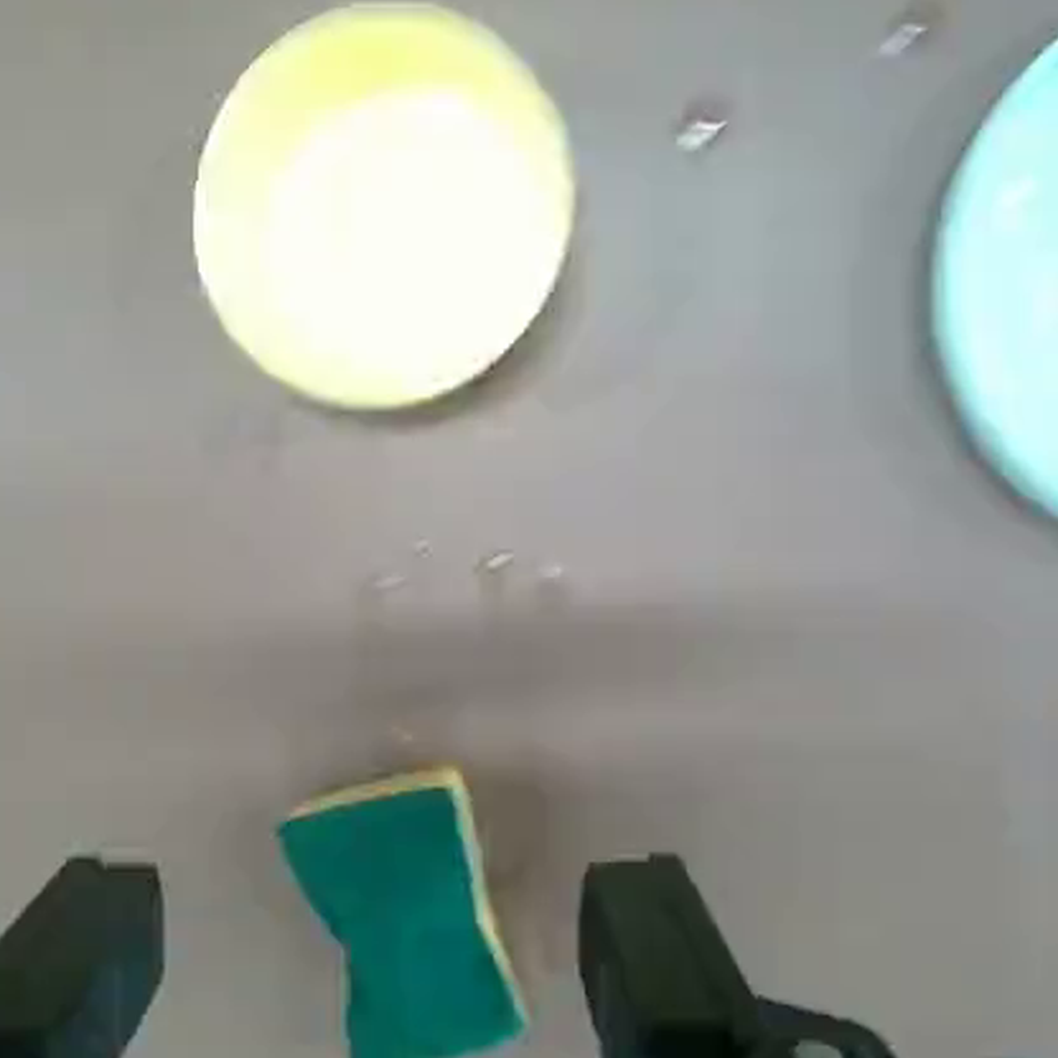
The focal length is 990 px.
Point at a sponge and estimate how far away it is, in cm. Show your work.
Position in the image: (400, 919)
Opposite edges: (336, 941), (488, 901)
Apparent span = sqrt((488 - 336)^2 + (941 - 901)^2) = 157 px
Actual span ≈ 5.8 cm
Distance = focal length * actual span / apparent span = 990 * 5.8 / 157 = 36.6 cm
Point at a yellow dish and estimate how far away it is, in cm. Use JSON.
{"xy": [385, 202], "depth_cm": 34.6}
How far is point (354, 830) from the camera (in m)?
0.355
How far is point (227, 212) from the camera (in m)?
0.327
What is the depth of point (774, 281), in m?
0.337
